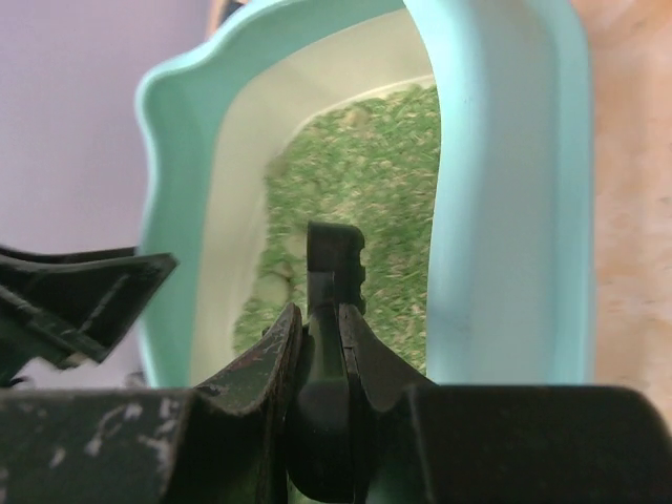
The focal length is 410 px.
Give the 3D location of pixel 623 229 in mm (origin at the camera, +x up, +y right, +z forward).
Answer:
(16, 173, 245)

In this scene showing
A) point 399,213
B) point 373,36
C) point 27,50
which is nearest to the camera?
point 373,36

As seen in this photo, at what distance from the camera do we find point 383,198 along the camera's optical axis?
35.8cm

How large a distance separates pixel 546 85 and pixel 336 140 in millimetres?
221

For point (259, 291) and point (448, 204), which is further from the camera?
point (259, 291)

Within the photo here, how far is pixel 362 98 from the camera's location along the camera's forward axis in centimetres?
37.4

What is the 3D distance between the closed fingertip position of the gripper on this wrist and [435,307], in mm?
41

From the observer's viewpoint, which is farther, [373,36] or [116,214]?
[116,214]

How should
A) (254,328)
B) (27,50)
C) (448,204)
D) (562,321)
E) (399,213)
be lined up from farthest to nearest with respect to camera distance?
(27,50)
(254,328)
(399,213)
(562,321)
(448,204)

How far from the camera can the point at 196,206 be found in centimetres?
38.3

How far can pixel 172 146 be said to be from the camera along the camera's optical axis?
344 mm

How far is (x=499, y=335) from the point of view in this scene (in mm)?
162

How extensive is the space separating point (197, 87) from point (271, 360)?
305 millimetres

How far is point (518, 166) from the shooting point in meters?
0.169

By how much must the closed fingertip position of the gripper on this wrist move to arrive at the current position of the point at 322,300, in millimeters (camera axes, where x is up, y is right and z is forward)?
(1, -2, 26)

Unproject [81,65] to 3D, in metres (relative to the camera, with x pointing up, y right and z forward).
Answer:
(0.260, -0.349, 0.557)

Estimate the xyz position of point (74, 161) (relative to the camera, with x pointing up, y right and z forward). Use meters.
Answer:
(0.132, -0.366, 0.569)

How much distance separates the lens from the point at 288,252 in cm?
42.2

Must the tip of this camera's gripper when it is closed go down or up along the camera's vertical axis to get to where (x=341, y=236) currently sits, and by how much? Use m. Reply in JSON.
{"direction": "up", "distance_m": 0.029}

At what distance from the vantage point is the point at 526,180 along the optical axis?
17.3 centimetres

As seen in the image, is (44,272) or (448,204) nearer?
(448,204)

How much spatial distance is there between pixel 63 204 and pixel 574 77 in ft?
2.038

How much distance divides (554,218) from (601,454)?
176mm

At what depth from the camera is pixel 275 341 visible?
0.104m

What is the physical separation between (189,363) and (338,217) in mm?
195

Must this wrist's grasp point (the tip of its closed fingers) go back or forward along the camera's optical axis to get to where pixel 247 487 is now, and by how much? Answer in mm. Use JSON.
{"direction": "back", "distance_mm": 95}

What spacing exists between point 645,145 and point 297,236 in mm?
286
